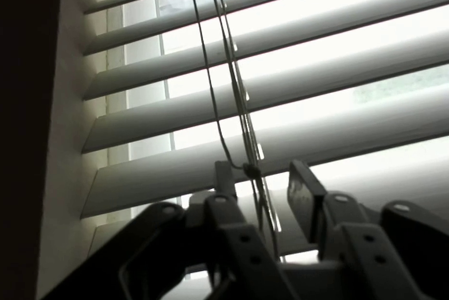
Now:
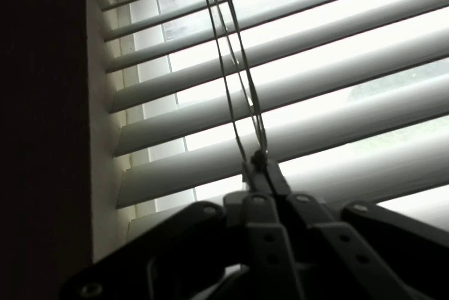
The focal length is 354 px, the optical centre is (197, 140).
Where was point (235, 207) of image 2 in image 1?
on the gripper
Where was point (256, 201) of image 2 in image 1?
on the gripper
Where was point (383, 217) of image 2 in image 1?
on the gripper
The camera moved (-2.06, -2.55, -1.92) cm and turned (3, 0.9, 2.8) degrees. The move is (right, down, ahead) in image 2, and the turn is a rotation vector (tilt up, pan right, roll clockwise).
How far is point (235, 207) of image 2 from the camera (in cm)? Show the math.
Match in image 1: it moves with the camera, so can't triangulate
Estimated depth ≈ 13.0 cm
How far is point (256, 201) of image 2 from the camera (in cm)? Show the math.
Match in image 1: it moves with the camera, so can't triangulate
Estimated depth ≈ 12.6 cm
